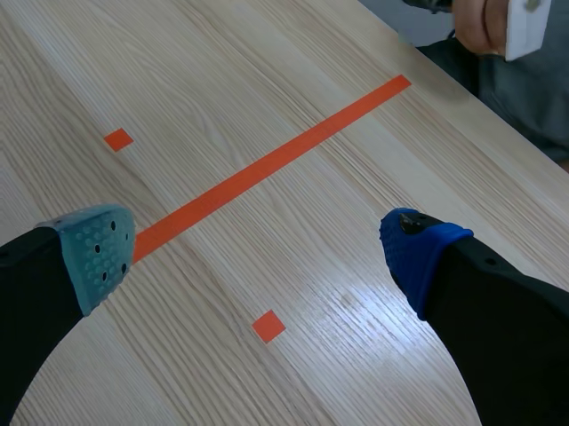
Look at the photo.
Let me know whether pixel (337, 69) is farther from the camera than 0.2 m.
Yes
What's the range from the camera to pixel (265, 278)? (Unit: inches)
11.6 in
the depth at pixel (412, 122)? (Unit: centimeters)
41.8 cm
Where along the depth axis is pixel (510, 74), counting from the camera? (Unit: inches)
19.2 in
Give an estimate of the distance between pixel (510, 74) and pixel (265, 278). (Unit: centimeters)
46.0 cm
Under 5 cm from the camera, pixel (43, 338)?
No
